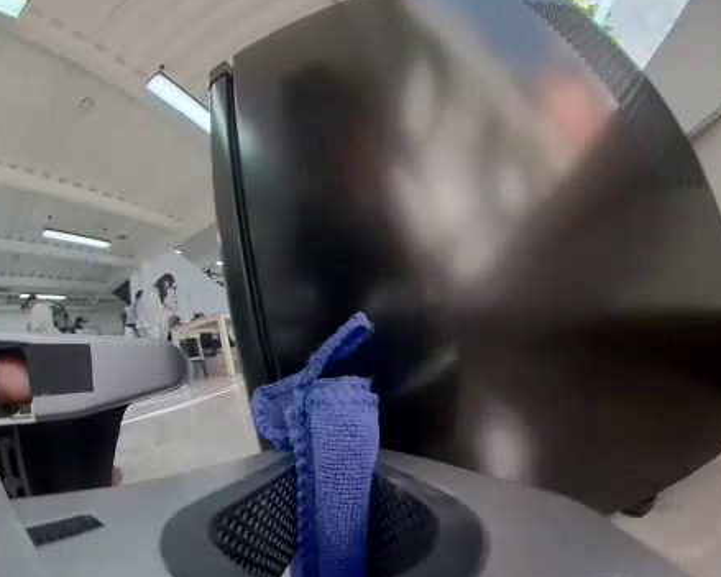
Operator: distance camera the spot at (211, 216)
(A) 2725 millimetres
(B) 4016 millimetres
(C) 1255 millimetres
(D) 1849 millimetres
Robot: (B)
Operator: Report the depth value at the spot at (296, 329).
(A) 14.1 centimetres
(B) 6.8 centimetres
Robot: (A)
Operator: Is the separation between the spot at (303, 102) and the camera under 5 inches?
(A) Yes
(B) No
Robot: (B)
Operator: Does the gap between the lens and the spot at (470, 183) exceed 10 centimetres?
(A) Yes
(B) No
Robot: (A)
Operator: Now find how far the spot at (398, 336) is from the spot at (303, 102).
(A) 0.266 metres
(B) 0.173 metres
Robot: (B)
